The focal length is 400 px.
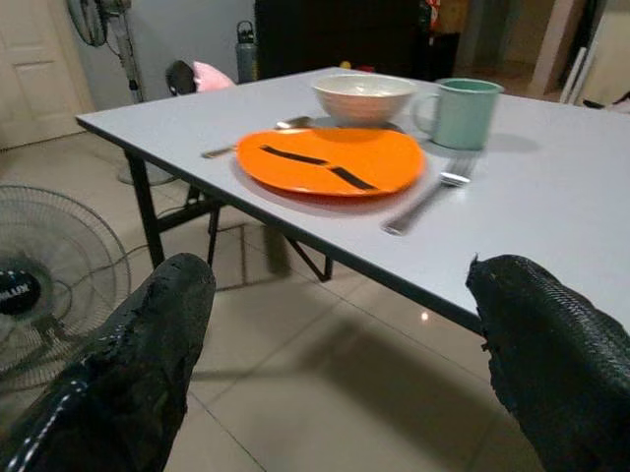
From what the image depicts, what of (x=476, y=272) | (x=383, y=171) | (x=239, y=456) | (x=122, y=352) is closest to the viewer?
(x=122, y=352)

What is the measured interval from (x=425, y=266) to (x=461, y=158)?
0.764ft

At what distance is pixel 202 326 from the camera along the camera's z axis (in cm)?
9.0

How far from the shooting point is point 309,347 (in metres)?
1.060

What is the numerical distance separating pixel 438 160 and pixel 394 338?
2.309 feet

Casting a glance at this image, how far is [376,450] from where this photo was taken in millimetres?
837

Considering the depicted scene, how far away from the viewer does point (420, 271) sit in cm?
30.0

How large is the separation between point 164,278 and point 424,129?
1.767 ft

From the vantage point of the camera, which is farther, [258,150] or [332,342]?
[332,342]

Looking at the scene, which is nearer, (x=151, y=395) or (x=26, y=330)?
(x=151, y=395)

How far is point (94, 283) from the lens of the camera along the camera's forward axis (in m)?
0.944

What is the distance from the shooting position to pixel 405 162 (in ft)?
1.468

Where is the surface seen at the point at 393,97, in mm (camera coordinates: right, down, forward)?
(101, -174, 514)

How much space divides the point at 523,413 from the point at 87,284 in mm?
1032

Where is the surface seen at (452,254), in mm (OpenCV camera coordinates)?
(110, 17, 320)

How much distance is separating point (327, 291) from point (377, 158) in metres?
0.821

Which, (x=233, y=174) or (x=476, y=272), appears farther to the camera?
(x=233, y=174)

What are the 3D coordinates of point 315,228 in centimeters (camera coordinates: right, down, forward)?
(0.1, -0.4, 35.3)

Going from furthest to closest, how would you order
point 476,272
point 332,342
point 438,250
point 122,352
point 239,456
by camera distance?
point 332,342 > point 239,456 > point 438,250 > point 476,272 > point 122,352

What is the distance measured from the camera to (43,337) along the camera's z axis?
2.989ft

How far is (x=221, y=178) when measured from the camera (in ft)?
1.450

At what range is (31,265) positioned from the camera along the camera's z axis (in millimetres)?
862

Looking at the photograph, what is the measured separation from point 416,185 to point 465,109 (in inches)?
5.59
